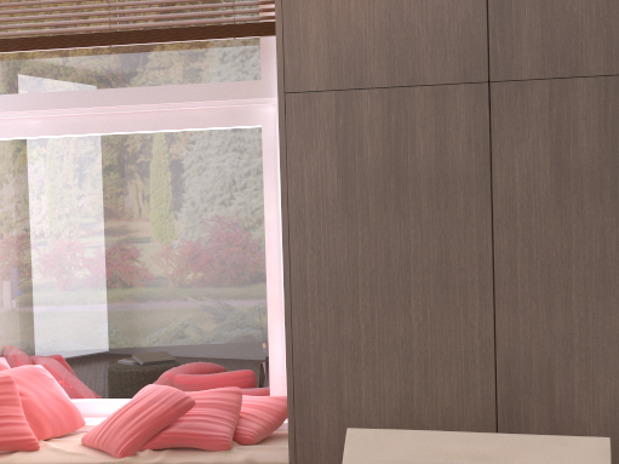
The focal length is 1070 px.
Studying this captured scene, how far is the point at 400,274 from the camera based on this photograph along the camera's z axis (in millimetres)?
3700

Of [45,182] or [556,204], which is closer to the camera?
[556,204]

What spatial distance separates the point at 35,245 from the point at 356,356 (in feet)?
5.16

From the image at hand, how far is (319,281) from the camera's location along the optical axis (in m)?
3.71

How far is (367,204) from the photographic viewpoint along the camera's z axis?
3705 mm

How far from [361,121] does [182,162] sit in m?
1.03

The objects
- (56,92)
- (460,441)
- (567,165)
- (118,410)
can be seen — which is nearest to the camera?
(460,441)

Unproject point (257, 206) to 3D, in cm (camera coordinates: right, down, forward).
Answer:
(-22, -10, 444)

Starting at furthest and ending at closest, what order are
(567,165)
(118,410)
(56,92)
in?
(56,92) > (118,410) > (567,165)

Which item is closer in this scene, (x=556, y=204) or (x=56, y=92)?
(x=556, y=204)

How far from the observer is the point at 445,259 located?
12.1ft

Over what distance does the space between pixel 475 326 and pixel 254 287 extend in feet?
3.56

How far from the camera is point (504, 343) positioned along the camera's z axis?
369 centimetres

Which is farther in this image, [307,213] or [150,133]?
[150,133]

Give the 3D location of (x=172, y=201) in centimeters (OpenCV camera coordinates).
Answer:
(-57, -13, 445)

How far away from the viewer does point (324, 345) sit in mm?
3708

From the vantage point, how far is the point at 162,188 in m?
4.45

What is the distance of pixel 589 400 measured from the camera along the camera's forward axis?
367cm

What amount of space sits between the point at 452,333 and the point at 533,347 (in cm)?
27

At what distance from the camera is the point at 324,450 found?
146 inches

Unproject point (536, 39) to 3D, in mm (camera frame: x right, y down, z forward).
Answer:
(739, -632, 3686)

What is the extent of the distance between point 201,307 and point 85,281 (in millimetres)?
508

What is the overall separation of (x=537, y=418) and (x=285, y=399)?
3.37 ft
